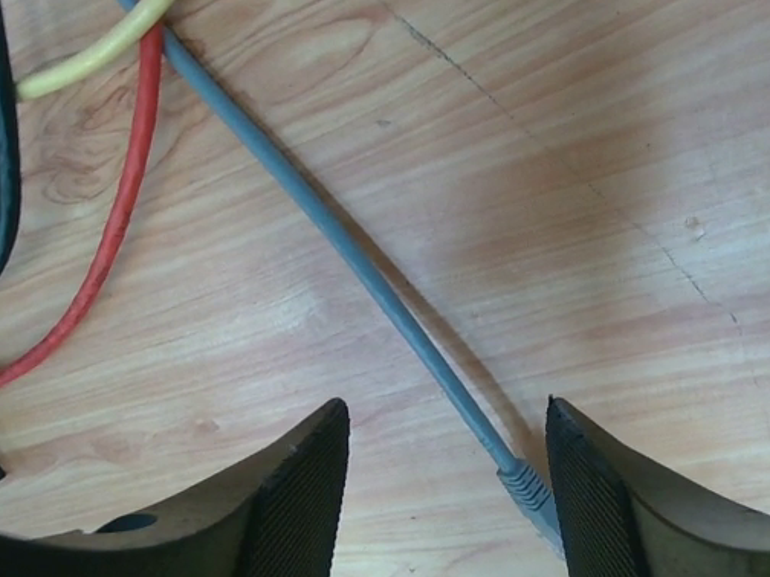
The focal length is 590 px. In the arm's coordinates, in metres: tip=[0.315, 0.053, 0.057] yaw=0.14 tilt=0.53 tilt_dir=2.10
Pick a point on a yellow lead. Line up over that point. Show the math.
Yellow lead: at (77, 61)
Going straight down, the gripper lands at: (477, 345)
Offset right in the picture: about -0.111 m
Offset up in the picture: about 0.084 m
Picture right, in the arm's axes = (cos(yaw), sin(yaw)) = (cos(0.14), sin(0.14)) = (0.990, 0.140)
Picture up, in the arm's axes = (-sin(yaw), cos(yaw)) = (-0.140, 0.990)
Move = offset right * picture right + offset up * picture up = -0.111 * (0.990, 0.140) + 0.084 * (-0.140, 0.990) = (-0.122, 0.068) m
Target = tip + move = (0.315, 0.053) + (-0.122, 0.068) = (0.193, 0.121) m
Distance to move = sqrt((-0.122)^2 + 0.068^2) = 0.140 m
Lined up already (within 0.02 m)? 0.140 >= 0.02, so no
